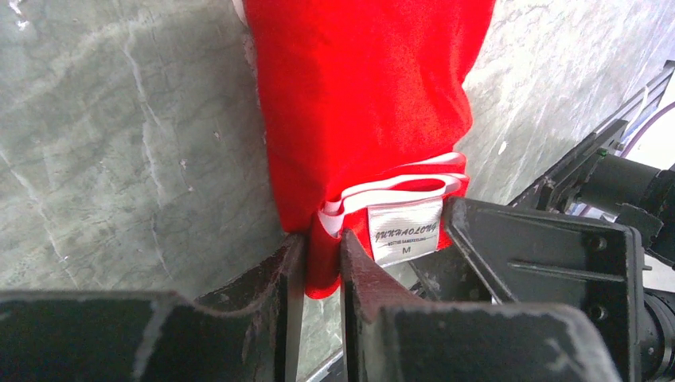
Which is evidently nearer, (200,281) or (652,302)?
(200,281)

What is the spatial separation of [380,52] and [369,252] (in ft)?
0.270

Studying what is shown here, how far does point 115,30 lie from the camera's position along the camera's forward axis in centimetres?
8.2

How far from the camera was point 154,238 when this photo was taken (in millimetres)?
111

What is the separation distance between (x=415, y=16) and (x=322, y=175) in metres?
0.064

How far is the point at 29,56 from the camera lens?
0.246ft

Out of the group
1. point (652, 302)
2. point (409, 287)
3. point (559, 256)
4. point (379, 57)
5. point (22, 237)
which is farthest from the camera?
point (409, 287)

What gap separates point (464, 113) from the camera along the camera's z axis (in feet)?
0.506

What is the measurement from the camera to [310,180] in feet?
0.394

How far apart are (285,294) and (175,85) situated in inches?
2.56

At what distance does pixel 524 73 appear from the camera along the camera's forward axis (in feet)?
0.732

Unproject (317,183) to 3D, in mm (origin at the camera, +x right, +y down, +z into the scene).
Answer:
(-6, -3, 120)

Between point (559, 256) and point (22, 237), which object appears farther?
point (559, 256)

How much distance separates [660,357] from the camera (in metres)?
0.170

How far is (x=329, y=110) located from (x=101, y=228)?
7.7 cm

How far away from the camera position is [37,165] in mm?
84

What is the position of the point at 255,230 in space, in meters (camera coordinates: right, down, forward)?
(-0.032, 0.015, 0.136)

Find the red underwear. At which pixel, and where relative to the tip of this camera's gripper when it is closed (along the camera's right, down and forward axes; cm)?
[366, 103], offset (1.6, -4.8, -3.2)
